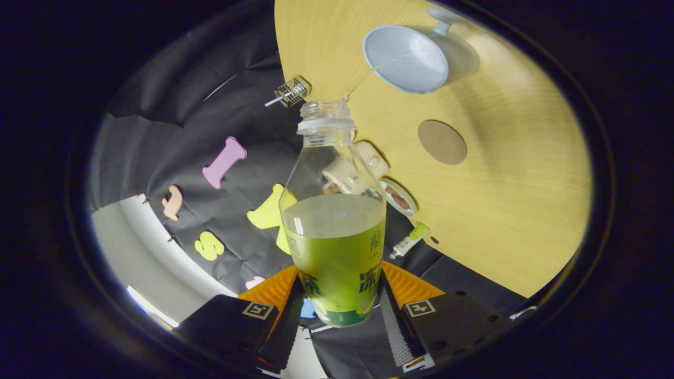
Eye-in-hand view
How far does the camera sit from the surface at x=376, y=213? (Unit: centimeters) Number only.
8.4

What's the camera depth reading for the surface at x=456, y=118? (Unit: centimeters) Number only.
18.6

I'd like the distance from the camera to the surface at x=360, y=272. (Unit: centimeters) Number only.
8.7

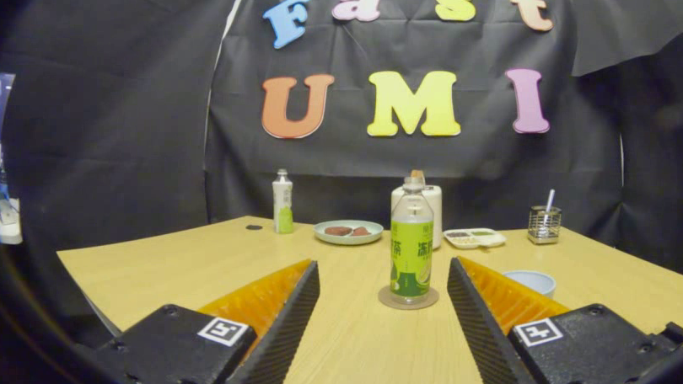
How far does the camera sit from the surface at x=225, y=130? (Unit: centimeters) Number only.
100.1

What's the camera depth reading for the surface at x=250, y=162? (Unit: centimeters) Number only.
101.6

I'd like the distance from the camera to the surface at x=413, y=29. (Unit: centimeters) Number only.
80.5

